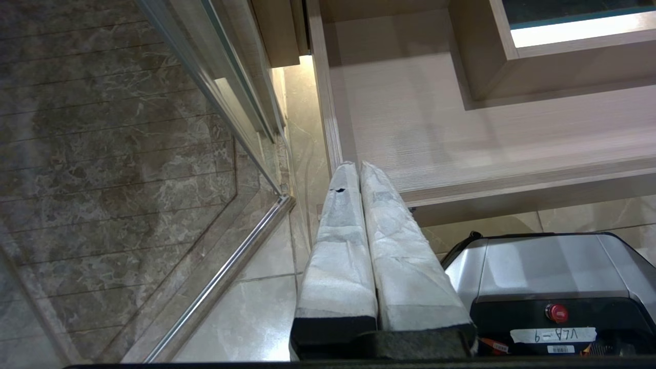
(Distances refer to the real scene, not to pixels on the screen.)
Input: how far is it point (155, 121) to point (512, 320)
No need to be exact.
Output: Taking depth into account, point (155, 121) and point (512, 320) are 0.77 m apart.
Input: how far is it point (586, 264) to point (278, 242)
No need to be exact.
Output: Taking depth into account, point (586, 264) and point (278, 242) are 0.51 m apart.
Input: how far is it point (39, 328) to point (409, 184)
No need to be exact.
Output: Taking depth into account, point (39, 328) and point (409, 184) are 0.73 m apart.
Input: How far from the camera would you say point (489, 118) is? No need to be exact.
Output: From the look of it, point (489, 118) is 0.52 m from the camera.
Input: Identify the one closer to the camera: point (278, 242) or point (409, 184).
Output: Between point (409, 184) and point (278, 242), the nearer to the camera turns out to be point (409, 184).
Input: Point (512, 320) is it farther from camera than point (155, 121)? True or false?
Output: False
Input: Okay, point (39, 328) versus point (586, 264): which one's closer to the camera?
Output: Out of point (39, 328) and point (586, 264), closest to the camera is point (586, 264).
